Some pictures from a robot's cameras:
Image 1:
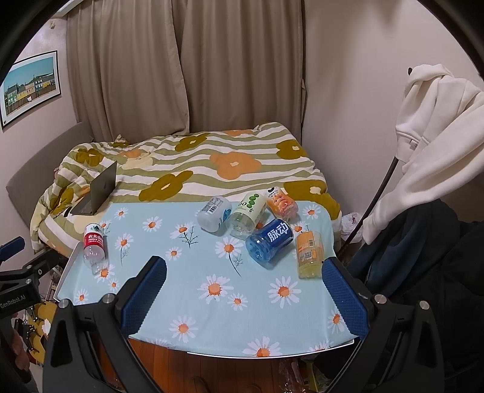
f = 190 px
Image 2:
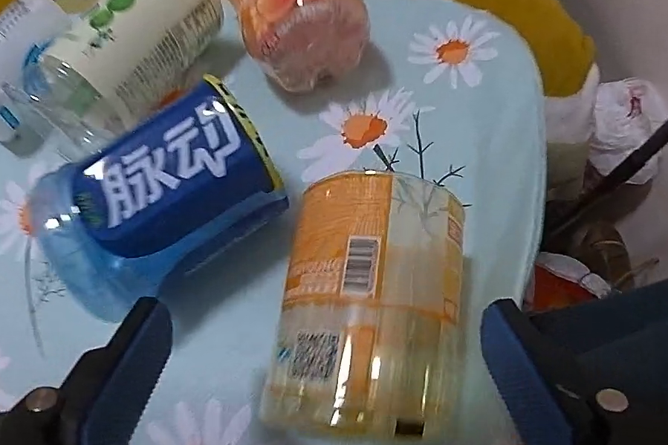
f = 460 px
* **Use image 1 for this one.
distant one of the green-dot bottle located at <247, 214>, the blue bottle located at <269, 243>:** The green-dot bottle
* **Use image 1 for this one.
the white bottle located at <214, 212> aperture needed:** 0.058 metres
